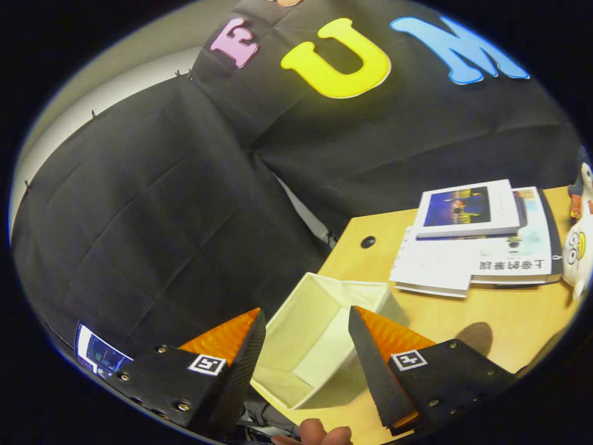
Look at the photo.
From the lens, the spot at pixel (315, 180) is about 86.9cm away.
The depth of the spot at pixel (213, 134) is 89.4cm.
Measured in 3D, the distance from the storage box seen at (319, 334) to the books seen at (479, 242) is 41.8cm.
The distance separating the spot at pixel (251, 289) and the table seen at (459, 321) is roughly 85.8cm.
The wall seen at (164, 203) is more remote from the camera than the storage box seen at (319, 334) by 34.4cm.
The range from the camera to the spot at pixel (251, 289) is 90.3cm.
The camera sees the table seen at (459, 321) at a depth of 23.5cm.
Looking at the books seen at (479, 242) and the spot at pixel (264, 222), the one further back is the spot at pixel (264, 222).
